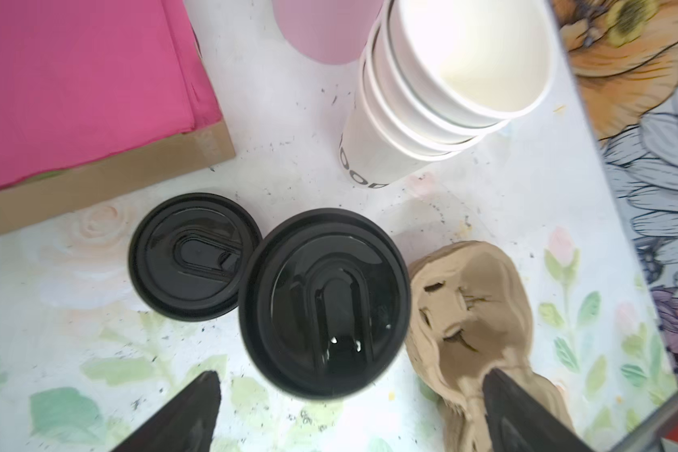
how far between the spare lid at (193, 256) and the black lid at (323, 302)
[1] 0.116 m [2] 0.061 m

[1]

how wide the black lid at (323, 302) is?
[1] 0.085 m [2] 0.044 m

[1]

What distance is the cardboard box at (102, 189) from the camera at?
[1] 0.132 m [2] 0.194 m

[2]

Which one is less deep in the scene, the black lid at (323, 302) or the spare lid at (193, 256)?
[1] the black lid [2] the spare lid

[1]

